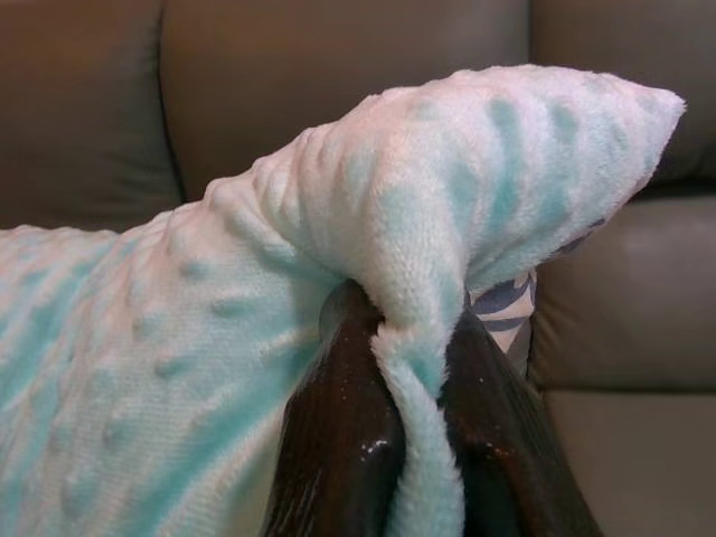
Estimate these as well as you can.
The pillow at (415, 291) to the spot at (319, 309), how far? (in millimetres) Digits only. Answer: 42
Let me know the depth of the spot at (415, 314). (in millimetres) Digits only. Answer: 65
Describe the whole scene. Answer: Two dark, glossy gripper fingers reach up from the bottom of the view and hold a fold of soft, bumpy, pale mint fabric. The fabric spreads out to the left and pokes out to the right, with a bit of white and blue patterned material showing behind it. A brown, leather-like sofa fills the background.
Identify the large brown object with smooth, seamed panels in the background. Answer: It is a sofa with a leather-like covering.
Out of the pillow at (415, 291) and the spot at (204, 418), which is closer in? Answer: pillow at (415, 291)
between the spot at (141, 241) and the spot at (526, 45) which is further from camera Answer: spot at (526, 45)
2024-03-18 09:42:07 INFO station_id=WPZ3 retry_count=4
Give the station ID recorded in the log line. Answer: WPZ3
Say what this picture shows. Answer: A dark gripper is pinching a fluffy, pale mint fabric item in front of a brown leather-like sofa.
